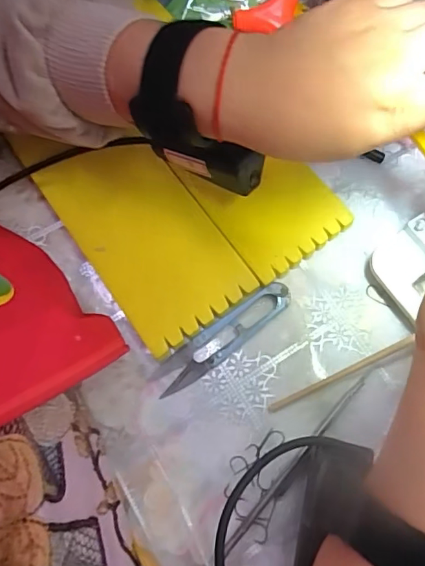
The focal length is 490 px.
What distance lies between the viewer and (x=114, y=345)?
292mm

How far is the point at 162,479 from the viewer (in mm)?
299

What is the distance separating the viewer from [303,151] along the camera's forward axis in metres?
0.240

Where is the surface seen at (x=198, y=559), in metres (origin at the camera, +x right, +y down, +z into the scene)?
(-0.005, 0.151, 0.286)

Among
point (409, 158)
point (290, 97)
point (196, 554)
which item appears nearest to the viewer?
point (290, 97)

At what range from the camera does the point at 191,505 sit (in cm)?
29.3

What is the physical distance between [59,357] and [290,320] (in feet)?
0.464

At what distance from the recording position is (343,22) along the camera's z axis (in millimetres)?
215

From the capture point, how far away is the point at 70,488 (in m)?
0.260

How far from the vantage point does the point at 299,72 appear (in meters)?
0.220

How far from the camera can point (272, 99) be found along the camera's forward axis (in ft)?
0.747

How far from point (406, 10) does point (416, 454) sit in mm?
200

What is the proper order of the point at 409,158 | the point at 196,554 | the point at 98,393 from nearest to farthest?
the point at 196,554 < the point at 98,393 < the point at 409,158

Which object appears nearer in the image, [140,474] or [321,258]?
[140,474]

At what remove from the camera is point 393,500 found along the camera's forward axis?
190 millimetres

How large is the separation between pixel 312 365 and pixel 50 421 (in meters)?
0.151

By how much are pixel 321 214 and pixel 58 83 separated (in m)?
0.179

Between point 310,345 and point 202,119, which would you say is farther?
point 310,345

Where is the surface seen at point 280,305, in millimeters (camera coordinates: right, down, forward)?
(47, 14, 321)

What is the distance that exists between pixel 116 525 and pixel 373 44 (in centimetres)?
27.8

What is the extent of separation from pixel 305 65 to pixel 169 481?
23.9 cm

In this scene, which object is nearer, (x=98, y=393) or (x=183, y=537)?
(x=183, y=537)

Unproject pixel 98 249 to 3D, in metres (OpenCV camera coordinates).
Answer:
(-0.073, -0.024, 0.338)
